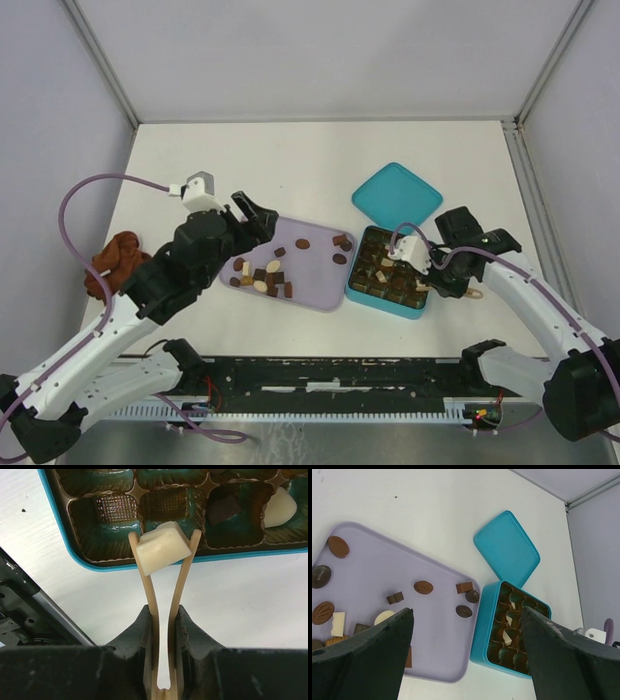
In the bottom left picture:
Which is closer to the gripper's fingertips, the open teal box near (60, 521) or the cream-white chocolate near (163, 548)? the cream-white chocolate
